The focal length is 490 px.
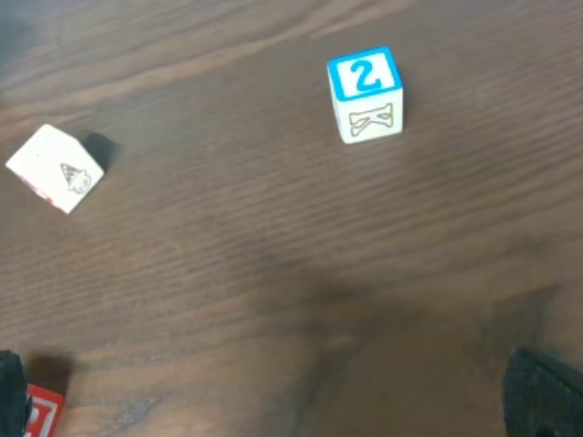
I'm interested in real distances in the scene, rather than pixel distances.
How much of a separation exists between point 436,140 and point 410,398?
11.8 cm

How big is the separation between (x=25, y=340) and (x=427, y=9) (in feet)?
0.90

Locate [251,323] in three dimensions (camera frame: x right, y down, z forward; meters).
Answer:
(-0.017, 0.044, 0.205)

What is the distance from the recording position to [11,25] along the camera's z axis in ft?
1.19

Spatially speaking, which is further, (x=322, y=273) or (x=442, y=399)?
(x=322, y=273)

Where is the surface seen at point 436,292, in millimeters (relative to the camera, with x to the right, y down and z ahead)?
(57, 29, 199)

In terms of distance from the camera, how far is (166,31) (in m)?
0.32

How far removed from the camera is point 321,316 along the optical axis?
0.20 meters

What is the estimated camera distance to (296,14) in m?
0.30

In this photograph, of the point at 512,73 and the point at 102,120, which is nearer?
the point at 512,73

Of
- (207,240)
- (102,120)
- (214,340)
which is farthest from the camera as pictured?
(102,120)

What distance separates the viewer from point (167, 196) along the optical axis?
24.8 centimetres

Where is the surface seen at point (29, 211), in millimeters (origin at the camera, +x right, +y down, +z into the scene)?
(-143, -4, 259)

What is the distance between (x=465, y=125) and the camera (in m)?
0.24

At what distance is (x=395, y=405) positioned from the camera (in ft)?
0.59

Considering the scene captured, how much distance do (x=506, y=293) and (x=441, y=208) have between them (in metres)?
0.04

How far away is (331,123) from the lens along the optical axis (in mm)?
253

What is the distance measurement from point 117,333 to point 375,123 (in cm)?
15.1

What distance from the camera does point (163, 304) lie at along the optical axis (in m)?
0.22

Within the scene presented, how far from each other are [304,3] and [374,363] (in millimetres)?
225

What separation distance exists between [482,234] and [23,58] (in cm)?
32.0

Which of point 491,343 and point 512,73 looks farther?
point 512,73

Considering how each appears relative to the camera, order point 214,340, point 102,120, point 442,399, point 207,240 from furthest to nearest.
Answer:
point 102,120
point 207,240
point 214,340
point 442,399
